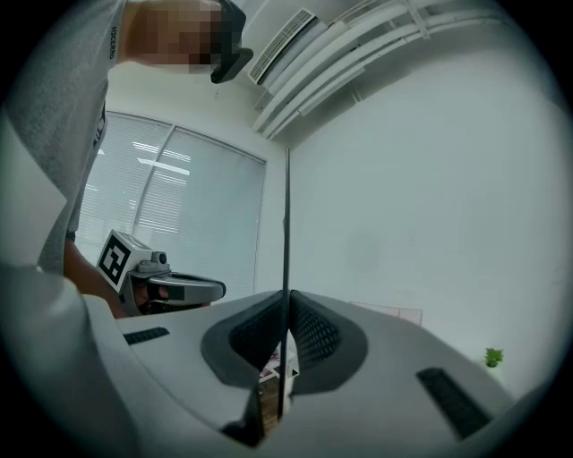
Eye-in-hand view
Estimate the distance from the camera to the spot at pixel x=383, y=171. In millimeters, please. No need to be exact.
Approximately 683mm.
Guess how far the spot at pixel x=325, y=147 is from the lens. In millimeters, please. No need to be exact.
Depth: 1098mm.
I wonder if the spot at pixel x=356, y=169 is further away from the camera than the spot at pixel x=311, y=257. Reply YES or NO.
NO
